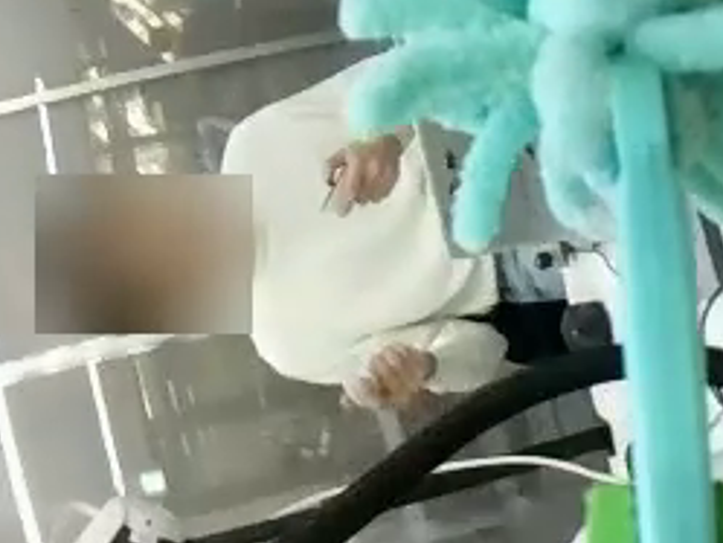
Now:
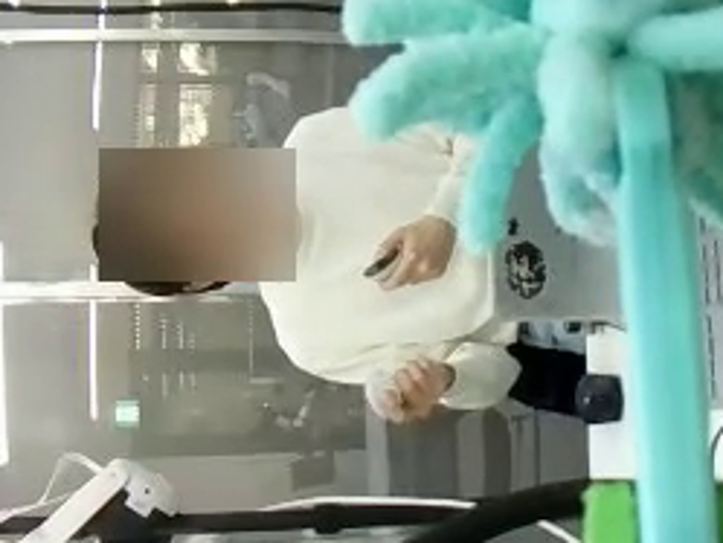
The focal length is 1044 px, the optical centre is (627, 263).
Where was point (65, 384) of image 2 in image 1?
[82, 459]
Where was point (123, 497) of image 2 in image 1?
[126, 534]
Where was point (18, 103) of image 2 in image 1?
out of view
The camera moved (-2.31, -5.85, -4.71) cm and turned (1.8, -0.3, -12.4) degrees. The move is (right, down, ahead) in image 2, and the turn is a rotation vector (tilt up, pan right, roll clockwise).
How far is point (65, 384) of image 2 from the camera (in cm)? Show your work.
Match in image 1: (82, 459)
Lens distortion: too large to triangulate
Depth by eye ≈ 226.5 cm
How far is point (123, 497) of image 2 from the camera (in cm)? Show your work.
Match in image 1: (126, 534)
Lens distortion: too large to triangulate
Depth by eye ≈ 105.7 cm
